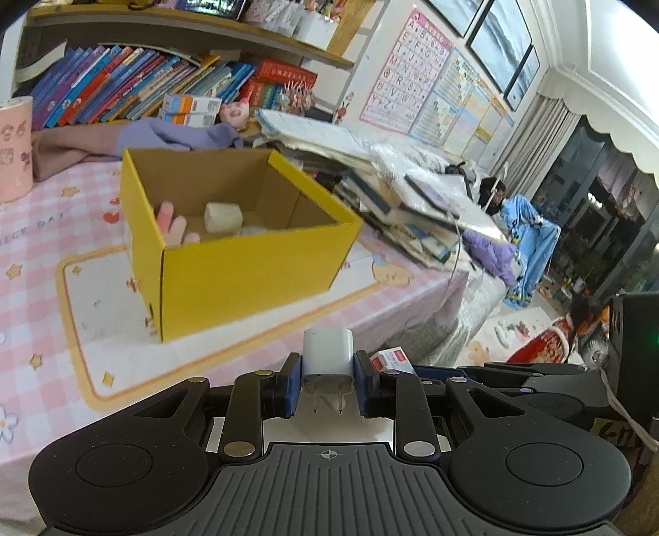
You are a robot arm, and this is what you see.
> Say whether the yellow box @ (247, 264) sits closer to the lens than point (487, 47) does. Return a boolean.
true
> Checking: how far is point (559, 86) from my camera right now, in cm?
Point (559, 86) sits about 223.4 cm away.
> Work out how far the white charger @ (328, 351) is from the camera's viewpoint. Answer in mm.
143 mm or so.
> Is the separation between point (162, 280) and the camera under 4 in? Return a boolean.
false
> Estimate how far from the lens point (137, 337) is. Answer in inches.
That's 10.2 in.
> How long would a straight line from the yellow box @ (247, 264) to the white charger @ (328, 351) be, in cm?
Roughly 15.9 cm in a straight line.
